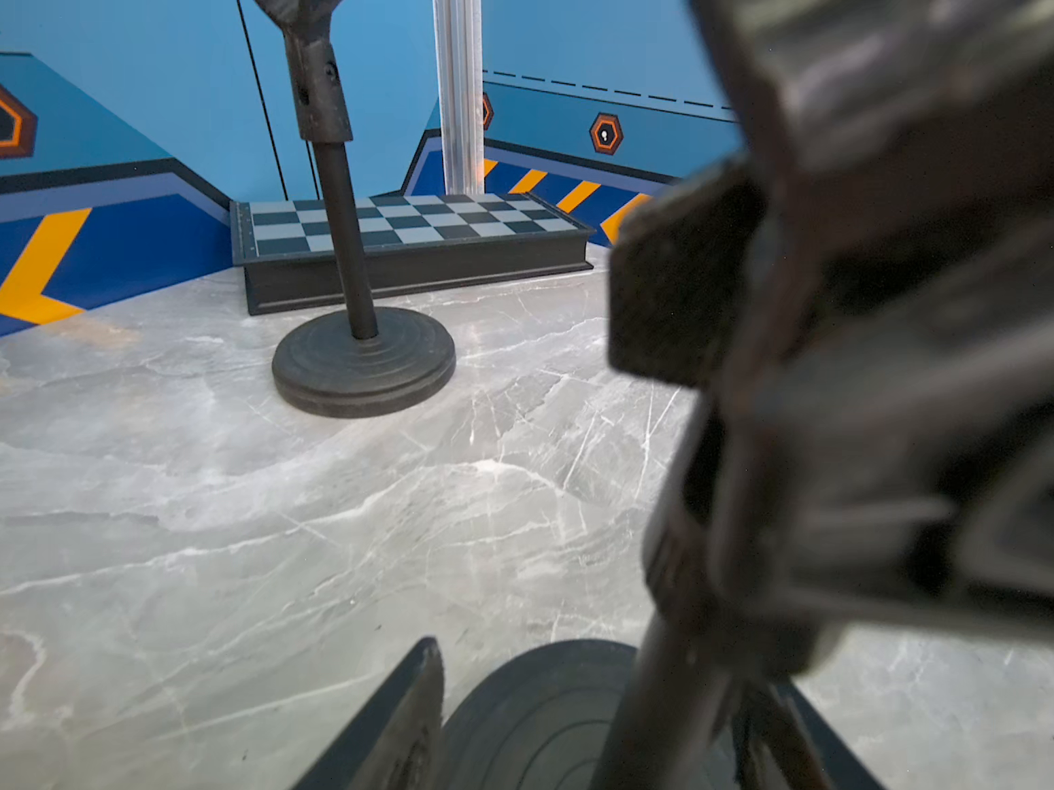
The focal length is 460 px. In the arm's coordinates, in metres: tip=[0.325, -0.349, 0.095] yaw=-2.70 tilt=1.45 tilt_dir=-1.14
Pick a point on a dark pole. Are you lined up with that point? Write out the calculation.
Dark pole: at (332, 160)
Spot straight below the gripper: (566, 781)
Offset right in the picture ≈ -0.144 m
Offset up in the picture ≈ 0.223 m
Picture right, in the arm's axes = (cos(yaw), sin(yaw)) = (cos(-2.70), sin(-2.70)) = (-0.904, -0.427)
Picture up, in the arm's axes = (-sin(yaw), cos(yaw)) = (0.427, -0.904)
Move = offset right × picture right + offset up × picture up = -0.144 × (-0.904, -0.427) + 0.223 × (0.427, -0.904) = (0.225, -0.140) m
New position = tip + move = (0.325, -0.349) + (0.225, -0.140) = (0.550, -0.489) m
Length of the move = √(0.225² + (-0.140)²) = 0.265 m
Lined up (within 0.02 m)? 0.265 ≥ 0.02, so no
